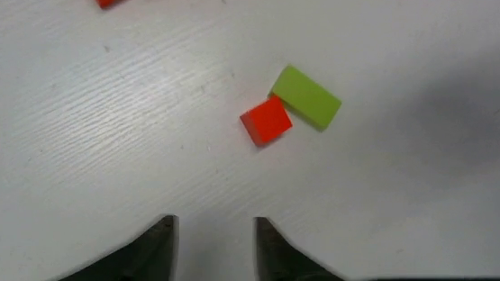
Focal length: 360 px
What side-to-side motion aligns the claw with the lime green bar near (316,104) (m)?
right by 0.071
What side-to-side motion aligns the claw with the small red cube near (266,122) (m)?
right by 0.032
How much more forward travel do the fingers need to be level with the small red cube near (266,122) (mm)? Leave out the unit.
104
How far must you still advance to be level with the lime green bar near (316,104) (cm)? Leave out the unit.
13.0
